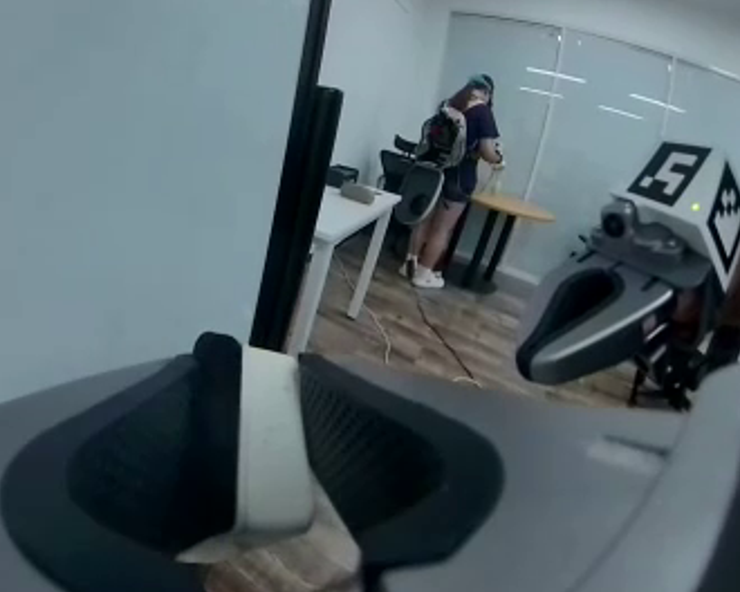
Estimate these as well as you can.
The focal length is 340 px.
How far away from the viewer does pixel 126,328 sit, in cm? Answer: It's about 12.8 cm away.
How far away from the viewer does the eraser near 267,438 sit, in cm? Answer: It's about 10.4 cm away.
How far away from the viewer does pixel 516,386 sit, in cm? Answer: It's about 205.3 cm away.
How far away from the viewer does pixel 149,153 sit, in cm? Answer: It's about 9.6 cm away.
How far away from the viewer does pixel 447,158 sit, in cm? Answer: It's about 214.2 cm away.
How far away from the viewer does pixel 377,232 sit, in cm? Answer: It's about 189.8 cm away.
